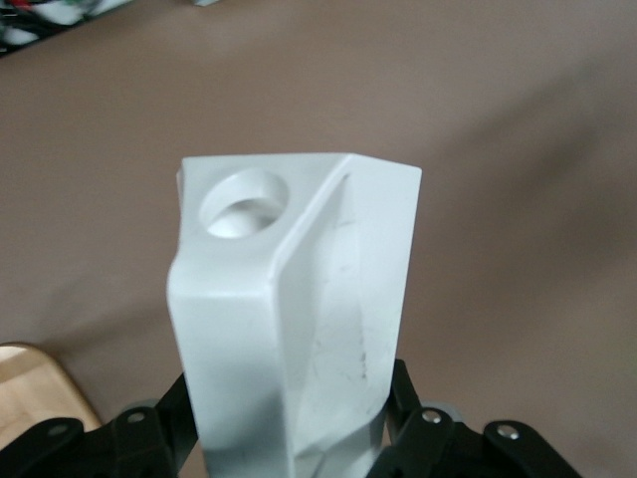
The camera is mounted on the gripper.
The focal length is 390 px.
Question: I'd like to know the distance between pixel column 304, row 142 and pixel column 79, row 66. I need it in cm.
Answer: 29.5

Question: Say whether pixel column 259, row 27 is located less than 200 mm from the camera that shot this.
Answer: no

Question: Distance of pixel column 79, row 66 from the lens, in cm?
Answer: 47.5

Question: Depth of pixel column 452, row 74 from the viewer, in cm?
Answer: 57.9

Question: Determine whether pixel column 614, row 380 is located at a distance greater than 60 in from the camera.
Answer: no

